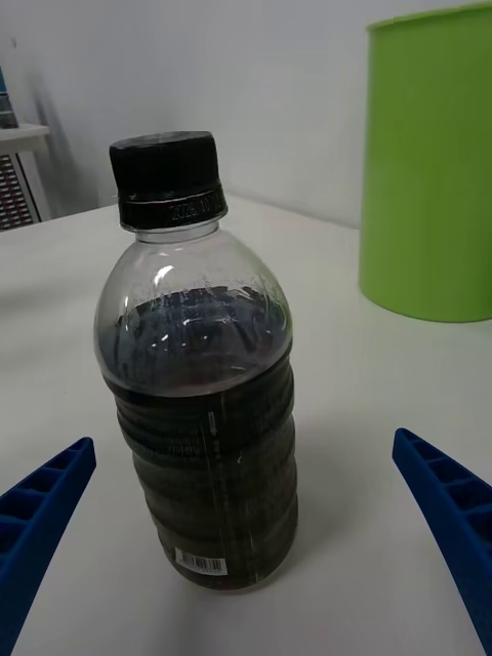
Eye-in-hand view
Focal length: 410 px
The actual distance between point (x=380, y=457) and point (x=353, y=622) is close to 9.1 cm.
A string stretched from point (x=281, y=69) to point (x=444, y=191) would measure 39.5 cm.
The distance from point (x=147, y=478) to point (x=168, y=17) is 86.8 cm.
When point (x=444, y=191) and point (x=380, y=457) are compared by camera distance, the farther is point (x=444, y=191).
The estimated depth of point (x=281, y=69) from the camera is 56.8 cm.
